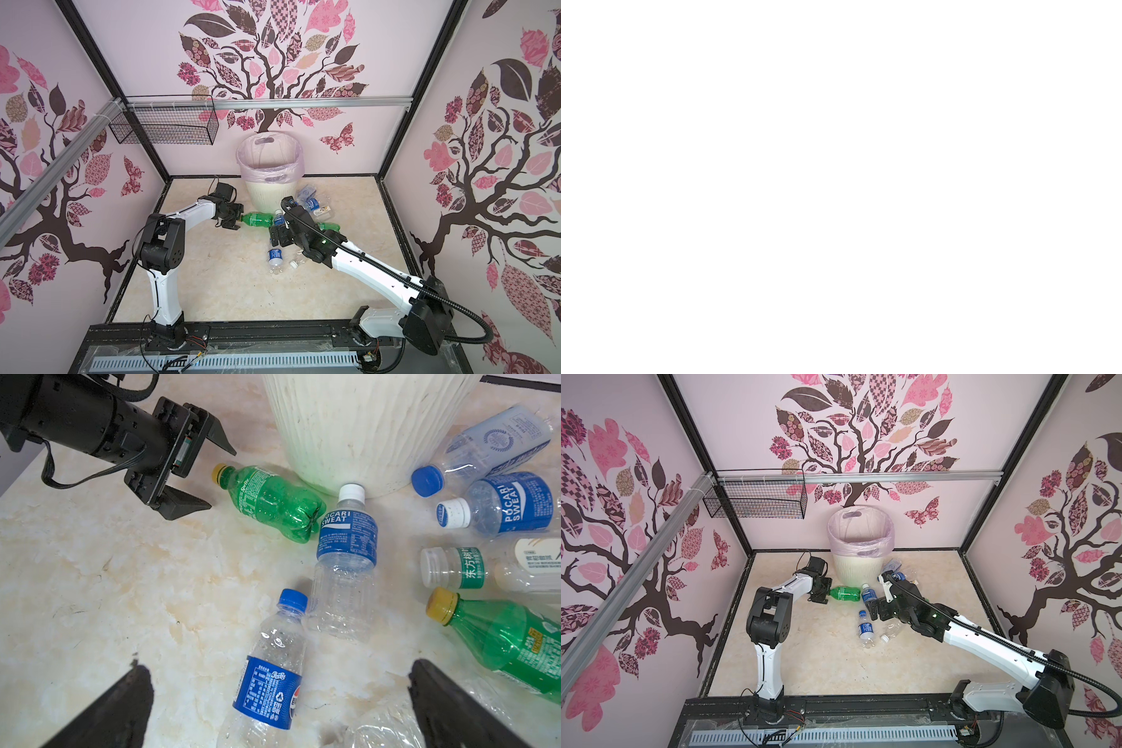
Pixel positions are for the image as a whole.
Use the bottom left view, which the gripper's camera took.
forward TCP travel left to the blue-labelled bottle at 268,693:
3.3 inches.
